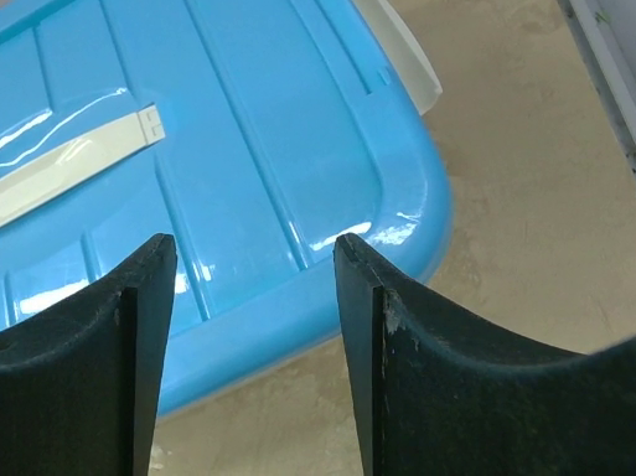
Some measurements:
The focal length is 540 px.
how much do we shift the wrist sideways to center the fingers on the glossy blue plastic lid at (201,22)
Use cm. left by 2.6
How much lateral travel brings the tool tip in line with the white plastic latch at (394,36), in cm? right by 6.2
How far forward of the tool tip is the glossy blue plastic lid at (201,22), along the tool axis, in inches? 5.3
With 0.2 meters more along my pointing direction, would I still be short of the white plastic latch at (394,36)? No
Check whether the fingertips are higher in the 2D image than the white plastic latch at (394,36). No
